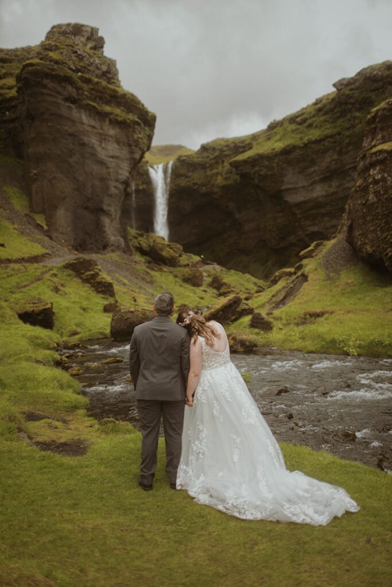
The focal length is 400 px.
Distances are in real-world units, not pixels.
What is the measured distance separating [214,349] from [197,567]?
382cm

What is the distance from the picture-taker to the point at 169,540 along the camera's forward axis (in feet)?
20.1

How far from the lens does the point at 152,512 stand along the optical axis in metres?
6.97

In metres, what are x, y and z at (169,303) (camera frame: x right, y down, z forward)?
(-0.55, 0.20, 8.16)

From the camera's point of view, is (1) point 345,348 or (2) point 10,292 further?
(2) point 10,292

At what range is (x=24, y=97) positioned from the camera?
72188mm

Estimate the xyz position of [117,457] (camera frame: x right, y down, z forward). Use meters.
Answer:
(-1.82, 3.84, 9.38)

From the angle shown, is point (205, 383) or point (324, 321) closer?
point (205, 383)

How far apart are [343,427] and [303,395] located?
4.42m

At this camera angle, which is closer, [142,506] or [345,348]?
[142,506]

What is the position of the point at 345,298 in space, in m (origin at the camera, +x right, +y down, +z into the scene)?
(13.84, 0.45, 37.16)

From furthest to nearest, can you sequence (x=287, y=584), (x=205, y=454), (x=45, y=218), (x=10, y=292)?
(x=45, y=218)
(x=10, y=292)
(x=205, y=454)
(x=287, y=584)

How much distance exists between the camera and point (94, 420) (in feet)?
46.7

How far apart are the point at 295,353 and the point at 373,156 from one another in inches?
871

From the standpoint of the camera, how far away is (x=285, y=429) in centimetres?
1338

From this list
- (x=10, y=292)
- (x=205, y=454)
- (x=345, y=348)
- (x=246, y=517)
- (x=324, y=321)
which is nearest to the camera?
(x=246, y=517)

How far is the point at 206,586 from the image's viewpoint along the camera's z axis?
5.18 metres

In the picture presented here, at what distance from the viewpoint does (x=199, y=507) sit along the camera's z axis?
708cm

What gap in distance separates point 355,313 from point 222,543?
29482 mm

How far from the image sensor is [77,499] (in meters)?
7.25

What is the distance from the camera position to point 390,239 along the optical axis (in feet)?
115

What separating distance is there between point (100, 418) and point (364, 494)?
391 inches

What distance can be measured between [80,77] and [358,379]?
75.6 meters
